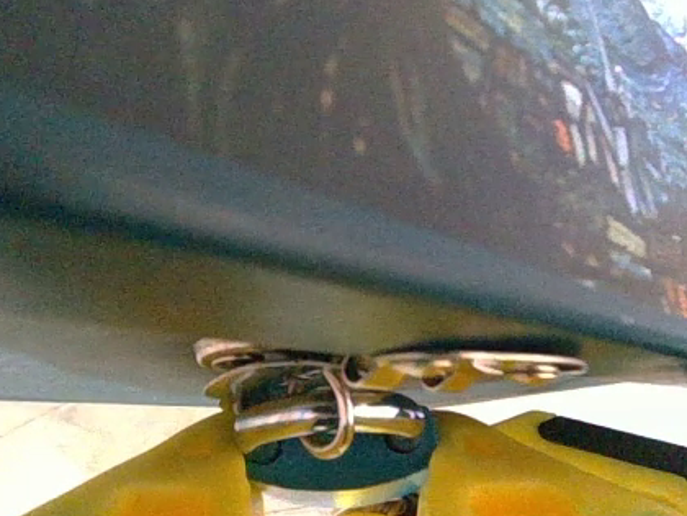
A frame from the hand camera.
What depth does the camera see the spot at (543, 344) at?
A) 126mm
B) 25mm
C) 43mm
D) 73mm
D) 73mm
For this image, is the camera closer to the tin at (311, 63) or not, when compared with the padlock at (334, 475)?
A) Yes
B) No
A) Yes
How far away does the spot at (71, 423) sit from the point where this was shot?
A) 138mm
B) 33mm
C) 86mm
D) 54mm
A) 138mm
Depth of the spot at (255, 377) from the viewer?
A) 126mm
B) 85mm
B) 85mm
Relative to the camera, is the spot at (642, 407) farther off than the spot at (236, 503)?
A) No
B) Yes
B) Yes
